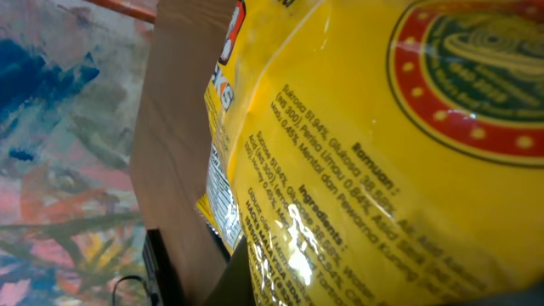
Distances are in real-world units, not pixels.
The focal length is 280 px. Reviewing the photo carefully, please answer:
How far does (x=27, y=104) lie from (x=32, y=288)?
2.589ft

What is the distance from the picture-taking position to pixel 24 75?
80.8 centimetres

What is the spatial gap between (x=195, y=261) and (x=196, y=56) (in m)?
0.314

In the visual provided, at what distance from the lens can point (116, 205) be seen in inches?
45.89

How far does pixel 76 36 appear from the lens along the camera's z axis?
829mm

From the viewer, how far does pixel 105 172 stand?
3.512 ft

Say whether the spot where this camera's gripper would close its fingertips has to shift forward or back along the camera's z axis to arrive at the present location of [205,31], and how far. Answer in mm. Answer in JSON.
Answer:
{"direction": "forward", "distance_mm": 329}

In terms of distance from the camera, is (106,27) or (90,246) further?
(90,246)

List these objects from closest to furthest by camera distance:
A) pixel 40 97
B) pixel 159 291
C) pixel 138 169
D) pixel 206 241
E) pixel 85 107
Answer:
1. pixel 206 241
2. pixel 159 291
3. pixel 138 169
4. pixel 40 97
5. pixel 85 107

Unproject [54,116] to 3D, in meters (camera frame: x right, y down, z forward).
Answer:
(-0.700, -0.117, 0.890)

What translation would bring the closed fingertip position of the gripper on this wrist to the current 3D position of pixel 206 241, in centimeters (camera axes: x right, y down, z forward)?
(-8.3, 8.6, 27.4)

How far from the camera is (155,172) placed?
594 mm

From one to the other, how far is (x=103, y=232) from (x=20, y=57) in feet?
2.447

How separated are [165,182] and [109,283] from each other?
113.9 cm

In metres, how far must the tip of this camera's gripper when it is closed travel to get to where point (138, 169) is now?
0.714

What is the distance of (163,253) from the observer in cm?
49.6

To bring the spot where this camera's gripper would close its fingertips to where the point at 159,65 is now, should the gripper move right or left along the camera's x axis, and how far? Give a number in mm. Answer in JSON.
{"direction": "left", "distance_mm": 252}

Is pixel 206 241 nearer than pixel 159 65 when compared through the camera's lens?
Yes

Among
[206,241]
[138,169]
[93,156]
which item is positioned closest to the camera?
[206,241]

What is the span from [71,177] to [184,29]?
827 mm

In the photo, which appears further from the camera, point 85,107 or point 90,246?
point 90,246

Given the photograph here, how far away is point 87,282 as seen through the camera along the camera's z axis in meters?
1.257

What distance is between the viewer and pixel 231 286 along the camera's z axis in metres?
0.062

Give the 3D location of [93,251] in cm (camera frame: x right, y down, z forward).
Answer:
(-77.7, 44.0, 120.9)

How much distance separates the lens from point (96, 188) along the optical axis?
108.2cm

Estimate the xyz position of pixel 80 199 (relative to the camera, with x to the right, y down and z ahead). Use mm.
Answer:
(-738, 185, 1066)

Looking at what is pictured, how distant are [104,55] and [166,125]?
535 millimetres
